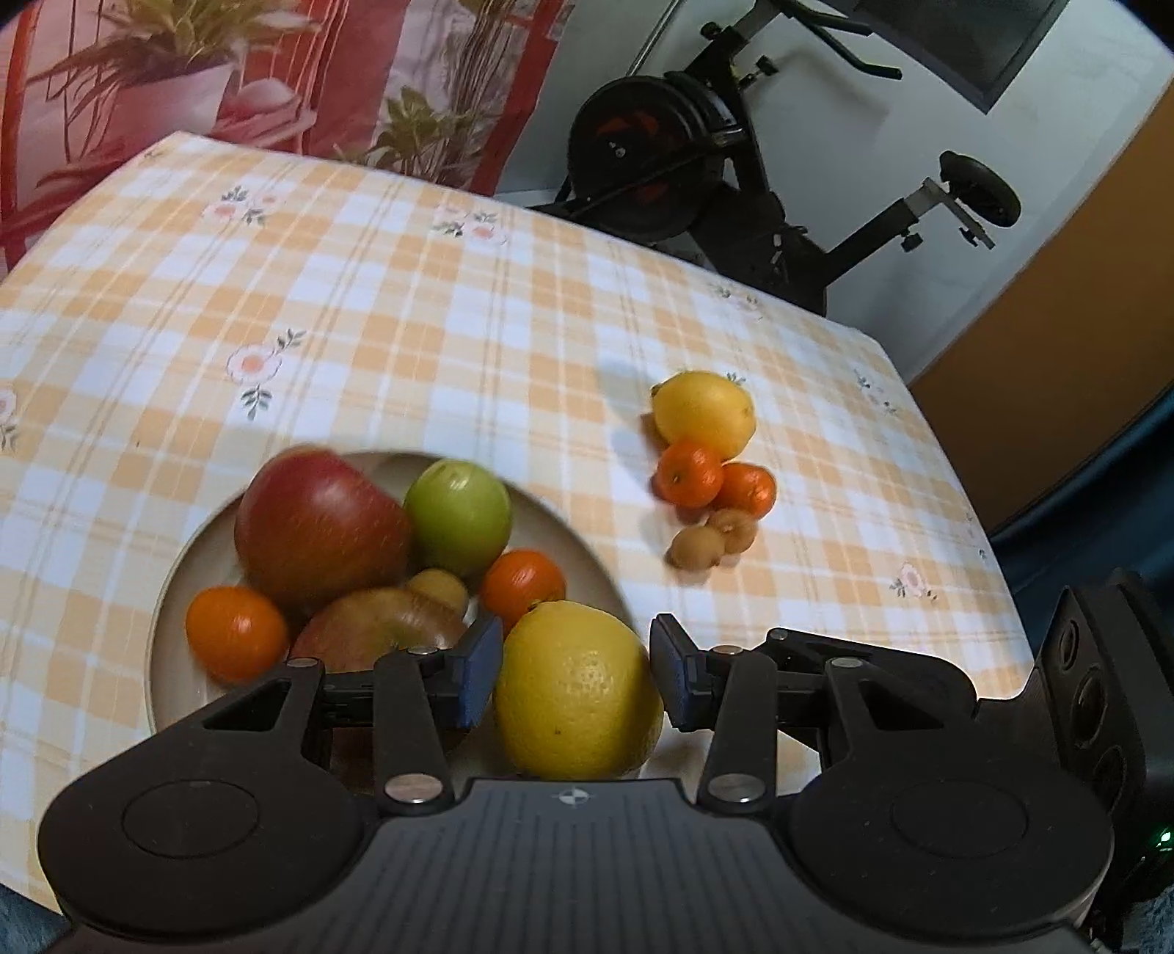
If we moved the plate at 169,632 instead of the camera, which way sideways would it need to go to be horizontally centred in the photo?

Right.

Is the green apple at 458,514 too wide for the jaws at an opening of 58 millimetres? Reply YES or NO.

NO.

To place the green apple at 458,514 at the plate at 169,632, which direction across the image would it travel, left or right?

Left.

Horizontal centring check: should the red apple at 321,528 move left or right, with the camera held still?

Right.

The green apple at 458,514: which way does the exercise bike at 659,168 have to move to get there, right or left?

Left.

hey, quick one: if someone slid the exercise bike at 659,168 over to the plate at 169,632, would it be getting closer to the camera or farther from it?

Closer.

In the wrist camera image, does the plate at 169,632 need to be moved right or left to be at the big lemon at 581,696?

Right.

